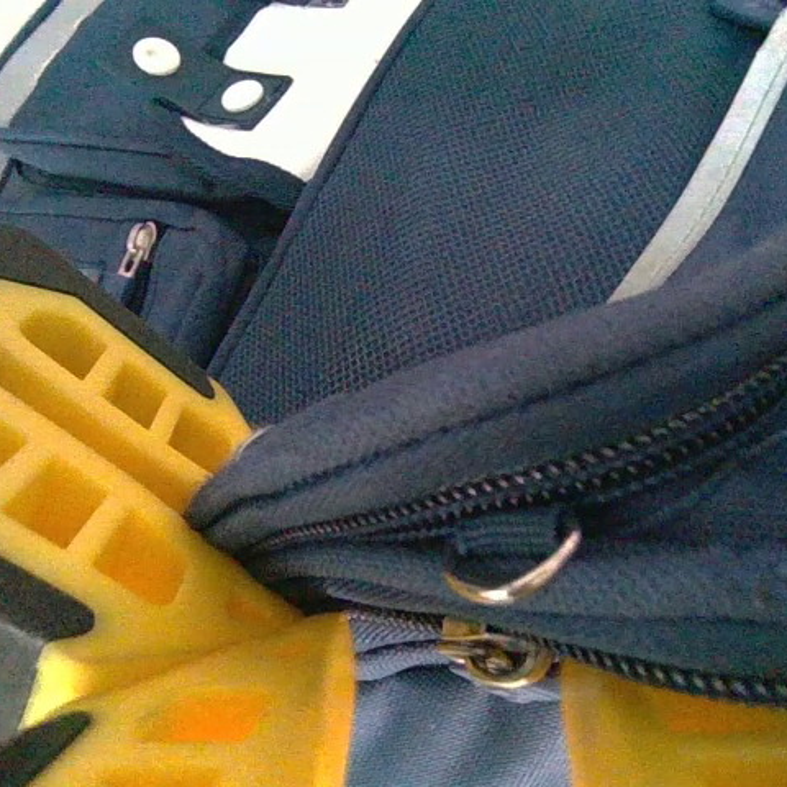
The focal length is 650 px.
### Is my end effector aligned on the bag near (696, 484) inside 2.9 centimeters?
No.

